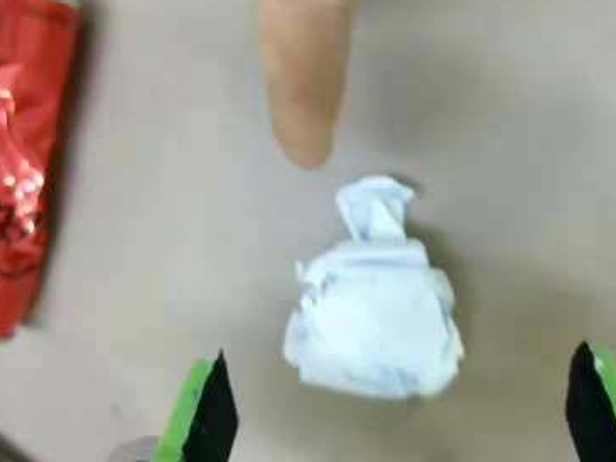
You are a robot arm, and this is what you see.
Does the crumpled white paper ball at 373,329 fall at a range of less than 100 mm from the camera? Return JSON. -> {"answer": false}
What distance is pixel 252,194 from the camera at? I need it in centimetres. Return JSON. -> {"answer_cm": 20.8}
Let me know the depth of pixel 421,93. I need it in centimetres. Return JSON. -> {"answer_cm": 19.6}
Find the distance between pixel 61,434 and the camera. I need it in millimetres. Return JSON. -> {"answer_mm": 230}
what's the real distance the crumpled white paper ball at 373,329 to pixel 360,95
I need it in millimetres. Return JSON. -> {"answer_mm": 78}
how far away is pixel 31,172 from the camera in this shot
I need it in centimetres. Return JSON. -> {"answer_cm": 20.1}
